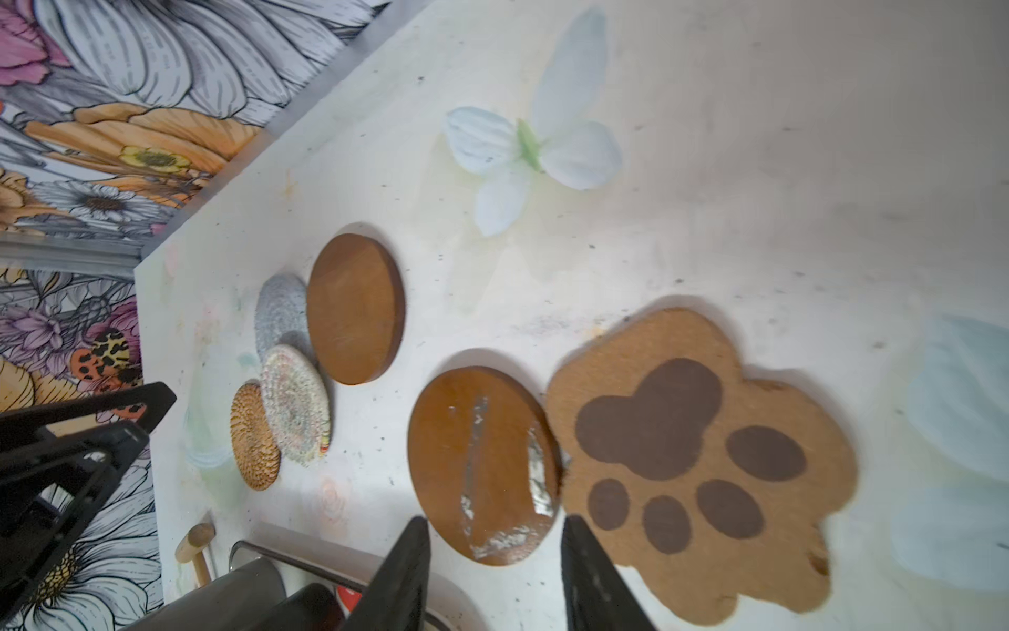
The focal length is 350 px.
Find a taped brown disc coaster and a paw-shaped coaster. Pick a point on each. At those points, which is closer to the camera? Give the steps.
Taped brown disc coaster: pixel (257, 454), depth ≈ 37.7 cm
Paw-shaped coaster: pixel (712, 467), depth ≈ 14.8 cm
Comparison: 14.8 < 37.7
Answer: paw-shaped coaster
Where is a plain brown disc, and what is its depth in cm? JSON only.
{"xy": [478, 437], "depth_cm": 20.8}
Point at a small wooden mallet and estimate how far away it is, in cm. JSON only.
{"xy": [201, 533], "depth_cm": 44.9}
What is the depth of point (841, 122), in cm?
12.9
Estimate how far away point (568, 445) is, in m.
0.183
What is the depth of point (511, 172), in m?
0.203
